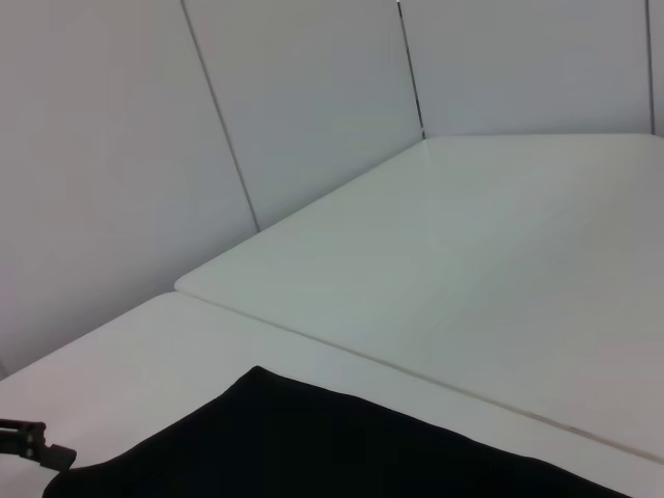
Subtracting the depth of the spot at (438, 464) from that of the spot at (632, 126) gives 47.8 cm.
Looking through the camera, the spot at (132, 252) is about 84.3 cm away.
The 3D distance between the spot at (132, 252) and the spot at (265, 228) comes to 20.9 cm.
